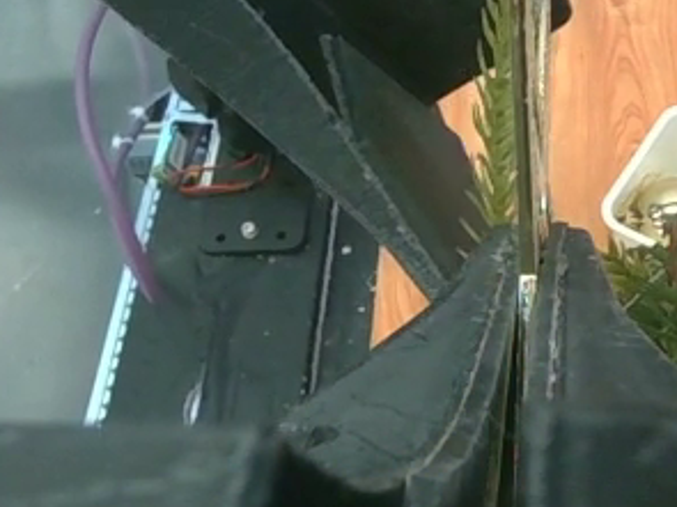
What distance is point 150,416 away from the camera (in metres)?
0.633

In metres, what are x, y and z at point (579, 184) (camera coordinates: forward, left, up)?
(0.636, -0.159, 0.044)

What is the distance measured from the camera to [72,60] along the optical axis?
0.799 meters

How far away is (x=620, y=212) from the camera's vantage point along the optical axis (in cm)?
56.3

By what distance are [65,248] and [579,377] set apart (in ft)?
2.146

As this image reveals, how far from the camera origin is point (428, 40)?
208 millimetres

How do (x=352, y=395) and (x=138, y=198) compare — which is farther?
(x=138, y=198)

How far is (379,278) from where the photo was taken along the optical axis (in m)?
0.642

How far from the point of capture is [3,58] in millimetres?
819

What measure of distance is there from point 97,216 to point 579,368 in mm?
655

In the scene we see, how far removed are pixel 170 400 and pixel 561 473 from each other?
24.23 inches

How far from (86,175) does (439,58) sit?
559 mm

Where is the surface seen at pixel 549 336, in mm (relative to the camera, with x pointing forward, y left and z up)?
(98, -21, -8)

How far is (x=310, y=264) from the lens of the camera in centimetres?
65.6

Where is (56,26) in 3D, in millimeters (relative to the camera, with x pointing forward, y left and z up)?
(823, 215, 180)

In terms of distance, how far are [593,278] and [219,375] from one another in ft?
1.748

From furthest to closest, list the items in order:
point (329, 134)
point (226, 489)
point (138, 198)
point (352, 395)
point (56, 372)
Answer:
point (138, 198) > point (56, 372) > point (329, 134) > point (352, 395) > point (226, 489)

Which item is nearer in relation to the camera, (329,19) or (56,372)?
(329,19)

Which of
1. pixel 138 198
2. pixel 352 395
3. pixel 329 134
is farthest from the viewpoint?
pixel 138 198

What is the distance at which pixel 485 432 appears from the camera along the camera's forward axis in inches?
3.15

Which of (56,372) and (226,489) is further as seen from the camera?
(56,372)

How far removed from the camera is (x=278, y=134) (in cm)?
18.1
